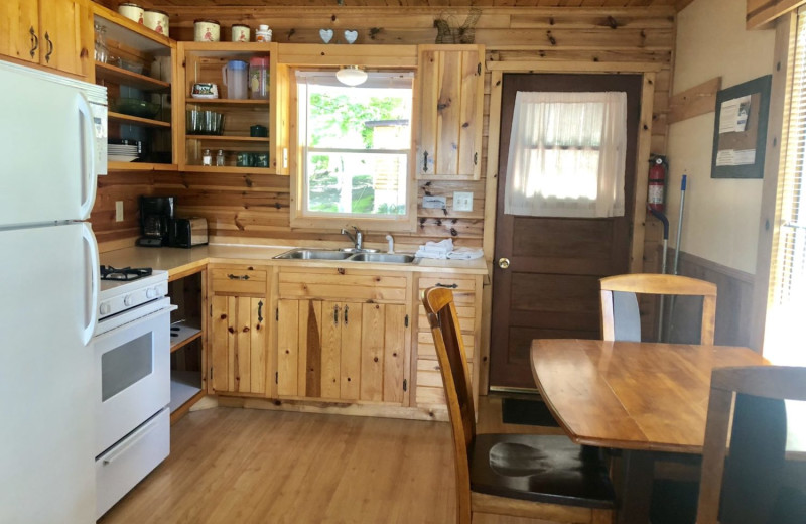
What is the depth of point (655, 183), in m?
3.672
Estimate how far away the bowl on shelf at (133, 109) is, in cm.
341.2
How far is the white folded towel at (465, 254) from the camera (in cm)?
369.3
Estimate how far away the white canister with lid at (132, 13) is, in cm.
336.1
